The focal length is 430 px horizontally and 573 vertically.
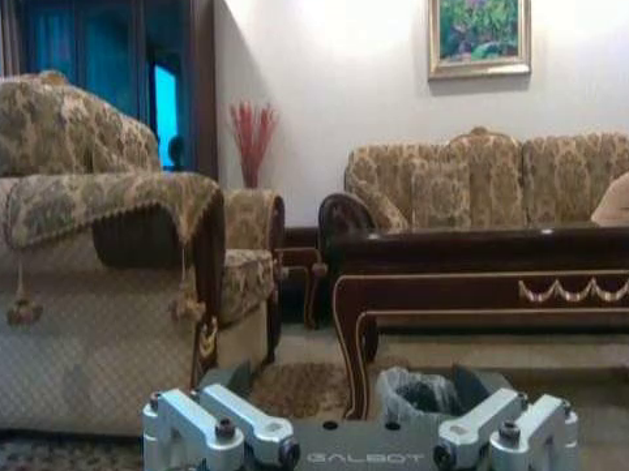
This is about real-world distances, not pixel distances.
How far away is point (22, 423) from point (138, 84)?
247.2 centimetres

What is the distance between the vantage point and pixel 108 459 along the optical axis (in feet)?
4.466

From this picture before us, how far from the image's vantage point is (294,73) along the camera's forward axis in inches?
138.58

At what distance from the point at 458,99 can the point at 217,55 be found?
6.706 feet

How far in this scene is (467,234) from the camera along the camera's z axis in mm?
1339

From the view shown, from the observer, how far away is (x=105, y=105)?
1922 mm

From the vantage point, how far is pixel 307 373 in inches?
77.81

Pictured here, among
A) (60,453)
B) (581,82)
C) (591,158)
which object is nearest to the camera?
(60,453)

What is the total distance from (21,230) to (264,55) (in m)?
2.594

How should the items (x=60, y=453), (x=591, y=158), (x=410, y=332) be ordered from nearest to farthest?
1. (x=60, y=453)
2. (x=410, y=332)
3. (x=591, y=158)

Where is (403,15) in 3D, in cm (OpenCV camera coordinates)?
(72.8, -134.2, 335.4)

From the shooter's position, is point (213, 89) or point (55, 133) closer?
point (55, 133)

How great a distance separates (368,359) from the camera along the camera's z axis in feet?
6.867

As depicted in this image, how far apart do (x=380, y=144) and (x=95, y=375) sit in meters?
2.553

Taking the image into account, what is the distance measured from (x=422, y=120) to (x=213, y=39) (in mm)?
1828

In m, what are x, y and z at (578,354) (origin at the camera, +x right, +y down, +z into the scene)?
(1.327, 0.445, 2.044)

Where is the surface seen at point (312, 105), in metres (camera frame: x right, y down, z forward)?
(-0.009, -0.820, 3.498)

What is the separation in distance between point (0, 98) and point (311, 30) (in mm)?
2464

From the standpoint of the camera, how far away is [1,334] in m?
1.442

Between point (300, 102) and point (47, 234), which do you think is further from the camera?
point (300, 102)

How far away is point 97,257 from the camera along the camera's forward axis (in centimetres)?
126.6

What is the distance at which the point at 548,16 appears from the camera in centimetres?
315.9

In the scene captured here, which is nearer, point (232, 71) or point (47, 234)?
point (47, 234)
